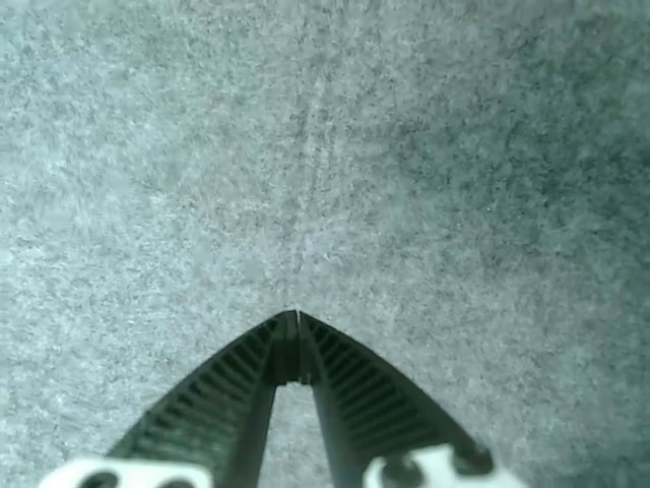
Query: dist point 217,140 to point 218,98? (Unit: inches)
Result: Approximately 0.7 inches
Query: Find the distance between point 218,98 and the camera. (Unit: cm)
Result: Approximately 19.0 centimetres
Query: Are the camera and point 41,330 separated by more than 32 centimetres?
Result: No
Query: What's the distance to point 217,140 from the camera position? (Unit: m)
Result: Approximately 0.193 metres
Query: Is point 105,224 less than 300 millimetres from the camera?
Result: Yes
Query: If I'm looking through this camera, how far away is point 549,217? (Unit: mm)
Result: Approximately 183 millimetres
